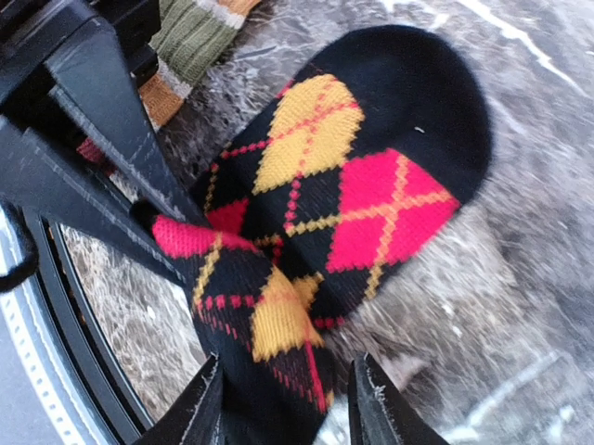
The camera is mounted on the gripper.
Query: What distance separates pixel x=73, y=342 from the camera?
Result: 0.151 meters
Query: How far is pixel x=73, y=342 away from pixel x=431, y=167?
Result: 0.205 meters
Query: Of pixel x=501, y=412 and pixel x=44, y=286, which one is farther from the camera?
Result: pixel x=44, y=286
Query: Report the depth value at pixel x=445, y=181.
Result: 0.094 meters
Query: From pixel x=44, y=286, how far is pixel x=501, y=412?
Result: 0.254 meters
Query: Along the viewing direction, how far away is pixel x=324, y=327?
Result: 0.107 meters
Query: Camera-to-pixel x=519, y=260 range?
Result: 0.087 meters
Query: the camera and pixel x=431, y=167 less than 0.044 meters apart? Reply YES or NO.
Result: NO
